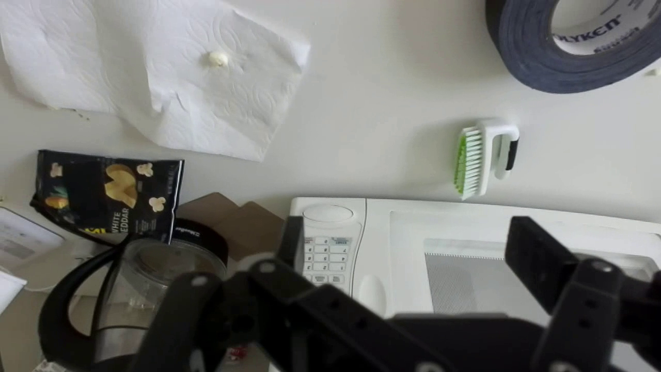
1. Which is the more distant of the spot at pixel (493,105) and the spot at pixel (582,240)?
The spot at pixel (582,240)
2. Which is the more distant of the spot at pixel (391,27) and the spot at pixel (337,152)?
The spot at pixel (337,152)
3. Which is the more distant of the spot at pixel (455,39) and the spot at pixel (557,188)?
The spot at pixel (557,188)
4. Depth of the spot at pixel (366,195) from the viewer? Use inches.
Approx. 20.5 inches
5. Tell me the distance between the spot at pixel (455,39) and the spot at pixel (582,240). Use inches.
Approx. 12.6 inches
6. How far are the spot at pixel (557,188) and the spot at pixel (493,105) from each other? Use inches.
Approx. 6.9 inches
